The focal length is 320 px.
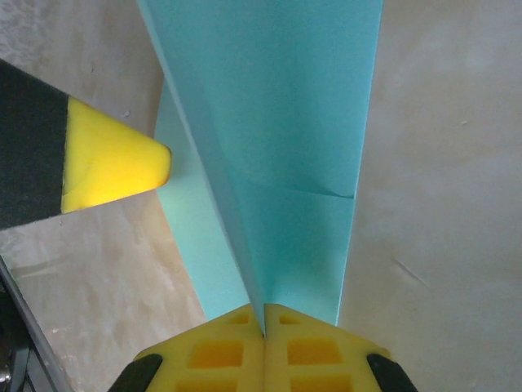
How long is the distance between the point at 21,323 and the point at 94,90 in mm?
217

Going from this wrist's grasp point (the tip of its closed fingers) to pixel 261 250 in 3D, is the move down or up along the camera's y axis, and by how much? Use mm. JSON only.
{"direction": "up", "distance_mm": 18}

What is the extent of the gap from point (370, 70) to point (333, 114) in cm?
1.5

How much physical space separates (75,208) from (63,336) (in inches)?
6.54

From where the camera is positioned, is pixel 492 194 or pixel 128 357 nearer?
pixel 492 194

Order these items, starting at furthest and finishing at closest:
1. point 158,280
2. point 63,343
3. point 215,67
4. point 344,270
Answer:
point 63,343
point 158,280
point 215,67
point 344,270

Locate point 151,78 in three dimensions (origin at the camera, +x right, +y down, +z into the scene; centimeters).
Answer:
(-5.4, -6.0, 15.8)

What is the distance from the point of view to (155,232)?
0.496 ft

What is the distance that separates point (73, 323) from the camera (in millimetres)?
206

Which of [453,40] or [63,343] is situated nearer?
[453,40]

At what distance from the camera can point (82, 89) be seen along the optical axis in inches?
8.24

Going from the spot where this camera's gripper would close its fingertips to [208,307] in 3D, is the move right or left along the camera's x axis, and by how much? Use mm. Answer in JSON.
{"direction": "left", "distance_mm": 21}

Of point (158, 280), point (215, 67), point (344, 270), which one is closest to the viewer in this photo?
point (344, 270)

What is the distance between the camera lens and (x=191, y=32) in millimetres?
122

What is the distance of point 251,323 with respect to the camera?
78 millimetres

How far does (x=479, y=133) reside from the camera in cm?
7.2

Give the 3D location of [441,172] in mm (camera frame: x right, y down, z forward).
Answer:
(43, -6, 77)

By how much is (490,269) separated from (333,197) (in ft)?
0.14

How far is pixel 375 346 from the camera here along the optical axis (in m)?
0.07

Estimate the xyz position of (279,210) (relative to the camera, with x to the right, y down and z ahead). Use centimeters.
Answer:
(0.6, 0.3, 10.5)

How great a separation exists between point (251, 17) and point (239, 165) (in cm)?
5.3

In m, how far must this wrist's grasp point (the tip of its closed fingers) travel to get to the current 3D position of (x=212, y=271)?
0.04

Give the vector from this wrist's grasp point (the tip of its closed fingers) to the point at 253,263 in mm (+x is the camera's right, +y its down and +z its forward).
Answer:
(-3, -14, 15)

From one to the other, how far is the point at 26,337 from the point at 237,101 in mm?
282

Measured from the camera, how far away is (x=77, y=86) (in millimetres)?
215

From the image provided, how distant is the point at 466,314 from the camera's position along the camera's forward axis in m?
0.07

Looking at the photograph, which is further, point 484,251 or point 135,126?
point 135,126
